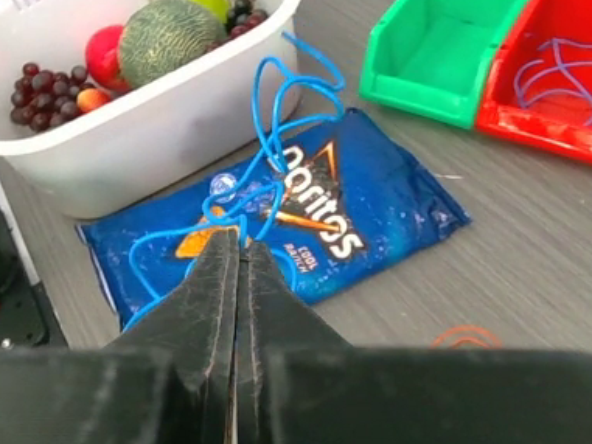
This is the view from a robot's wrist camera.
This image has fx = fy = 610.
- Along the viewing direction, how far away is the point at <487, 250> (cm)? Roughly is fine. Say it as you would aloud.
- fifty-two centimetres
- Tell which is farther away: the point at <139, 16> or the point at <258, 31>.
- the point at <139, 16>
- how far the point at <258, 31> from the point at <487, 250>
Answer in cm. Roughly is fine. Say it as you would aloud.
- twenty-seven centimetres
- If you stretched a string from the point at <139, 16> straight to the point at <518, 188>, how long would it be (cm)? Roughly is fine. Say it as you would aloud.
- forty-one centimetres
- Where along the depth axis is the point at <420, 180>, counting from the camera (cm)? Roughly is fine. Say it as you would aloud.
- fifty-five centimetres
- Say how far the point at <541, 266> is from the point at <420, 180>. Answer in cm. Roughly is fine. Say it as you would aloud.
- twelve centimetres
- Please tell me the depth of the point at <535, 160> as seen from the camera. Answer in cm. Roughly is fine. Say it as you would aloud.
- fifty-seven centimetres
